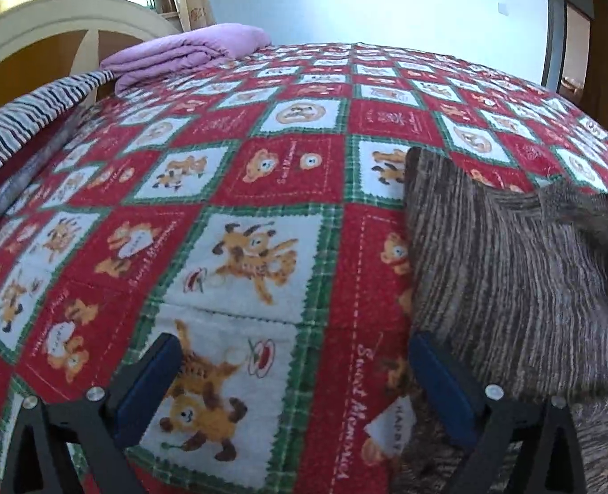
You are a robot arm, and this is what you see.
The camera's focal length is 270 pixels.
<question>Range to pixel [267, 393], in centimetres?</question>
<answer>approximately 9.4 cm</answer>
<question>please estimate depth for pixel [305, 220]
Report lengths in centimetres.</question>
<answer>approximately 16.0 cm</answer>
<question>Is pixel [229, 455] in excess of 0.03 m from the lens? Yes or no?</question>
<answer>yes</answer>
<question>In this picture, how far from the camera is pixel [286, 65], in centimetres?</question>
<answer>approximately 50.8 cm</answer>
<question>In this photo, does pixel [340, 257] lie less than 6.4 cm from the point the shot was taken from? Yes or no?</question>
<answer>no</answer>
